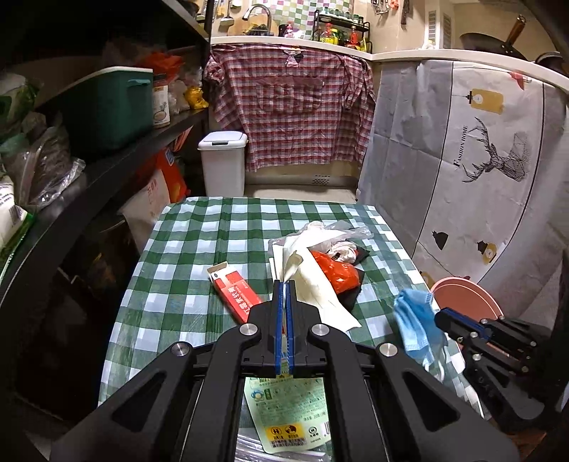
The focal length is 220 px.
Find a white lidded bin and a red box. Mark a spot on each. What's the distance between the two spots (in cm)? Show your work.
White lidded bin: at (222, 163), depth: about 83.7 cm
Red box: at (235, 291), depth: about 25.7 cm
Offset in the image plane: about 40.0 cm
Depth offset = 83.7 - 25.7 = 58.0 cm
Total distance = sqrt(offset in the image plane^2 + depth offset^2) = sqrt(40.0^2 + 58.0^2) = 70.5 cm
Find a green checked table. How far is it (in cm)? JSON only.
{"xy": [199, 234], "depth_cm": 37.4}
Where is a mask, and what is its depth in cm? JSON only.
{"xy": [414, 320], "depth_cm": 19.1}
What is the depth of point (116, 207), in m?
0.369
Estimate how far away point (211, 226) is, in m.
0.396
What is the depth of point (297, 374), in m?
0.065
